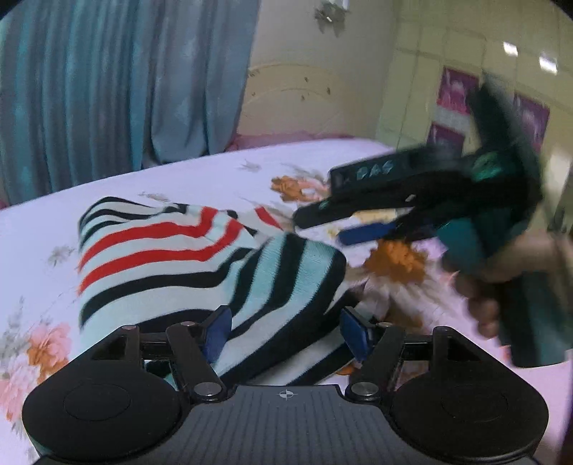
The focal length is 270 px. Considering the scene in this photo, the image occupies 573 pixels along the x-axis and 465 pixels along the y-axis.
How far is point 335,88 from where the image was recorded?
6.579 ft

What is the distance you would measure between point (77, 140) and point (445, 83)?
2993 mm

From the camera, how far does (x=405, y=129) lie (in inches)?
95.31

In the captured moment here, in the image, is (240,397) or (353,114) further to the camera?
(353,114)

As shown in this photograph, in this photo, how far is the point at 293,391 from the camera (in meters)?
0.06

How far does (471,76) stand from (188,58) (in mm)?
2414

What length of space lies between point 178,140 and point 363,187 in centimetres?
145.9

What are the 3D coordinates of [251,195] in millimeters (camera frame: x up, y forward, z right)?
(99, 502, -67)

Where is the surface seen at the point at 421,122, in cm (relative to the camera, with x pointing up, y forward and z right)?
(127.7, 226.0, 136.9)

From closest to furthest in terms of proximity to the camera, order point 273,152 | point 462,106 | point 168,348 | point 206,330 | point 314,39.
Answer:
point 168,348 < point 206,330 < point 273,152 < point 314,39 < point 462,106

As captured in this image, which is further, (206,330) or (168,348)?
(206,330)

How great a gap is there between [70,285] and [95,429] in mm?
317

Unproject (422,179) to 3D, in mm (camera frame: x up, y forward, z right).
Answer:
(37, 130, 74)

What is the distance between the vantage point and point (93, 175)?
1.16 metres

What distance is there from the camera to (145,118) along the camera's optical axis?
117.4cm

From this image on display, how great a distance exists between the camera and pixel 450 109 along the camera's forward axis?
1974 mm

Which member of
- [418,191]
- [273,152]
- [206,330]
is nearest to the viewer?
[206,330]

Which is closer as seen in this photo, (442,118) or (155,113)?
(155,113)

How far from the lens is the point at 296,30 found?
1.49 meters

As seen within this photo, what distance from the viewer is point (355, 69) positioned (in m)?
2.01

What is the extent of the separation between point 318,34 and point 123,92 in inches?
59.63

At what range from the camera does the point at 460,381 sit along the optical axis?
0.06 m

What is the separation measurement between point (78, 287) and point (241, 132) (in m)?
1.68
